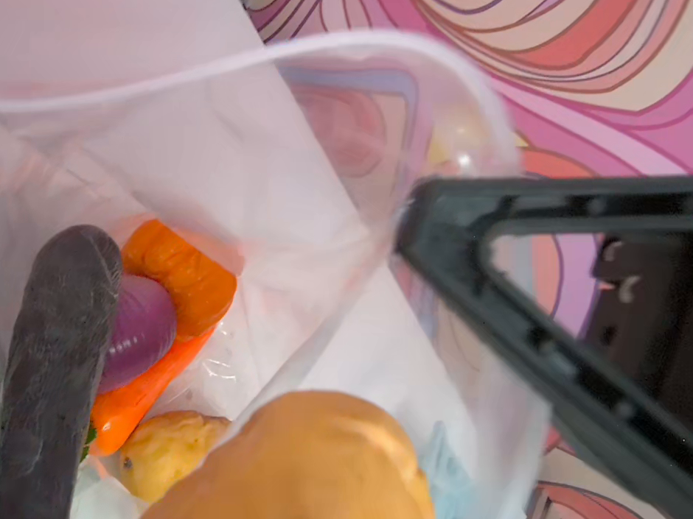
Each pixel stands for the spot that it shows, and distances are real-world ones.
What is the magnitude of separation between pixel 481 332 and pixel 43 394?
15.7 centimetres

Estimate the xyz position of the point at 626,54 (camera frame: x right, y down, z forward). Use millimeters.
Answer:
(244, -171, 493)

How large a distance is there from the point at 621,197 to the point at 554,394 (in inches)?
1.42

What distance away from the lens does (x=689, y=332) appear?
11.3 centimetres

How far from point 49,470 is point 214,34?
1.637ft

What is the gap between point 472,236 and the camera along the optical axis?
0.097 m

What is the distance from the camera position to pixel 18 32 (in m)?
0.368

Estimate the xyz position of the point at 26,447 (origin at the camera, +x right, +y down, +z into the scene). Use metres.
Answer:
(-0.113, 0.062, 0.156)

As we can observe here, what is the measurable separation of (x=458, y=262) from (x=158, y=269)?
9.10 inches

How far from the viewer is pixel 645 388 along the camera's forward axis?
116mm

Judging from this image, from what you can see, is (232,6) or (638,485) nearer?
(638,485)

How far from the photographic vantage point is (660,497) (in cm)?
9.8

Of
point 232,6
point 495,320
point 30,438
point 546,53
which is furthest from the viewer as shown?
point 232,6

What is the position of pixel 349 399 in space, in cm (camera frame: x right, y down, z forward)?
(0.0, 2.3, 8.6)

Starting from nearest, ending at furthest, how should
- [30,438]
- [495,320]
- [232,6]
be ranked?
[495,320] < [30,438] < [232,6]

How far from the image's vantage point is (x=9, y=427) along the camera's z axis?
0.522 ft

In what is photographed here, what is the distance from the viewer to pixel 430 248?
96 millimetres

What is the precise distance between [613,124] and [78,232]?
19.15 inches

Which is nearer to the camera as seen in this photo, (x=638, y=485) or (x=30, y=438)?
(x=638, y=485)

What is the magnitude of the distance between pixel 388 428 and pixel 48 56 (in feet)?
1.414

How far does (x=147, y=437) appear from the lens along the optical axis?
0.275 m

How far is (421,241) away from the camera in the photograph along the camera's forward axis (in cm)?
9.5

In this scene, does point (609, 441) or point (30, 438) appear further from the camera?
point (30, 438)
